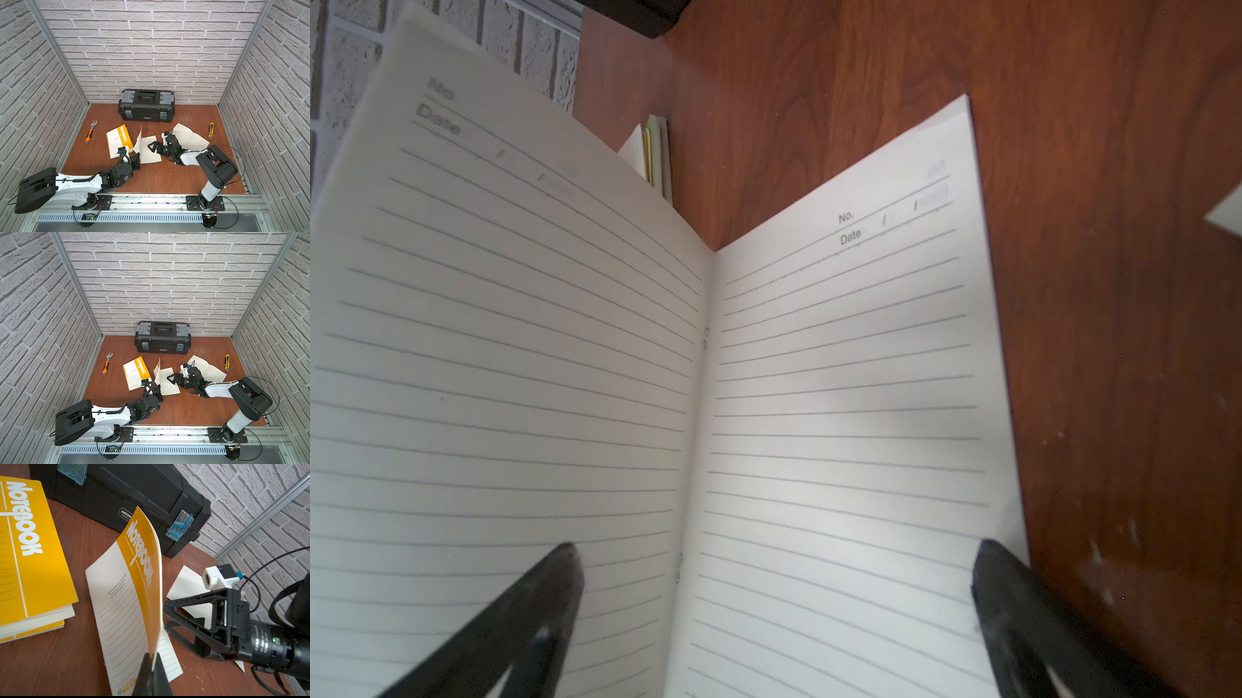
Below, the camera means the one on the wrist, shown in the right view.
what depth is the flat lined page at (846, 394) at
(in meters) ~0.139 meters
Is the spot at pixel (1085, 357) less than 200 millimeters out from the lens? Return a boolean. True
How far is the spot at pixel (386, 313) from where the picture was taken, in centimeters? ~11.4 centimeters
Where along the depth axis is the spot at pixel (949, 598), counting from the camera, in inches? ~4.2 inches
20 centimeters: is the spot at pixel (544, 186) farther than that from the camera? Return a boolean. False
